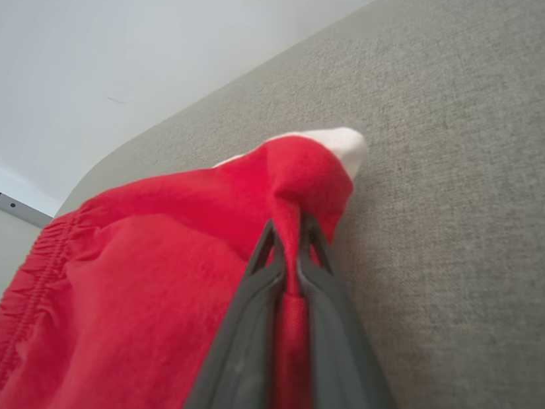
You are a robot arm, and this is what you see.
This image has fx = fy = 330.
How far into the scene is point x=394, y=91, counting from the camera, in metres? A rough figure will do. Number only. 0.14
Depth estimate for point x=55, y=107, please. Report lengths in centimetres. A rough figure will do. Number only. 64
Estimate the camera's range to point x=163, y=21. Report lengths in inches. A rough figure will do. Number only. 18
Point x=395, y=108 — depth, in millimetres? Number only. 138
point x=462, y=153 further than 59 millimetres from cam yes
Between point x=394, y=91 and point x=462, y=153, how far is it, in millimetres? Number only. 52
